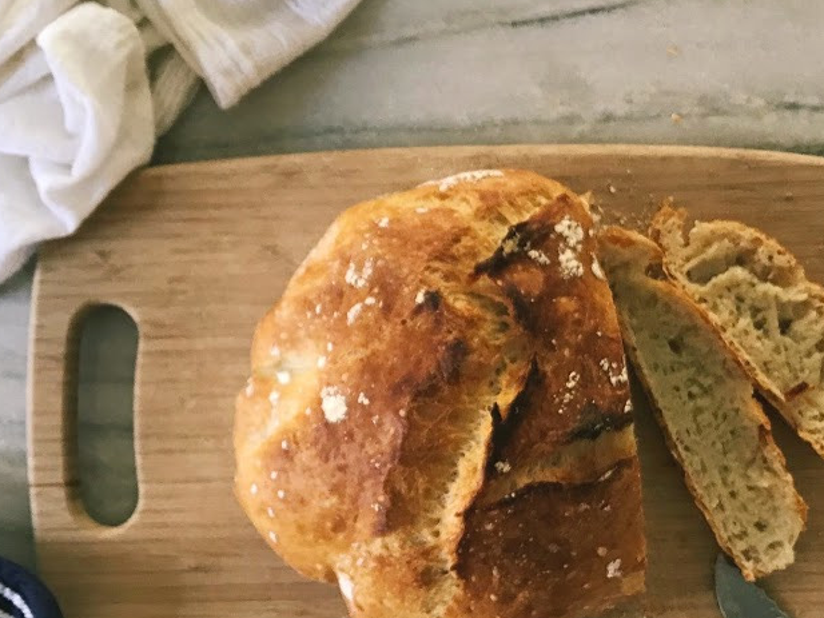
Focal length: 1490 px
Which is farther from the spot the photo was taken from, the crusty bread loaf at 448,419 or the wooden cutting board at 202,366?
the wooden cutting board

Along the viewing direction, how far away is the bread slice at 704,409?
64cm

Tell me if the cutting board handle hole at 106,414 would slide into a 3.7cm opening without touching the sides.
yes

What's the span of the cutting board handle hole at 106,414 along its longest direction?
10cm

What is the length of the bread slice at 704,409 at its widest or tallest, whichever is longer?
16cm

